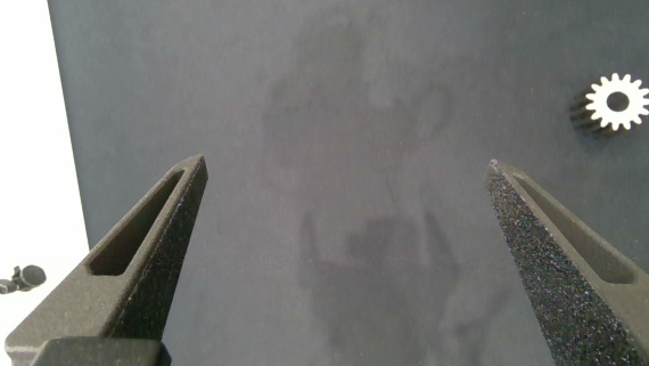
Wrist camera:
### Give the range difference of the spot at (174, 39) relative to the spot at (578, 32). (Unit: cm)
Relative to the camera, the spot at (174, 39) is deeper than the spot at (578, 32) by 5.0 cm.

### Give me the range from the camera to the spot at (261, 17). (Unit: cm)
The camera sees the spot at (261, 17) at a depth of 34.3 cm.

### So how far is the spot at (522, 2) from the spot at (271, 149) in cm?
The spot at (522, 2) and the spot at (271, 149) are 24.8 cm apart.

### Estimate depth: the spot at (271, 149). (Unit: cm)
The picture puts the spot at (271, 149) at a depth of 33.3 cm.

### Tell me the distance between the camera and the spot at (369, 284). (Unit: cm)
The estimated depth of the spot at (369, 284) from the camera is 31.3 cm.

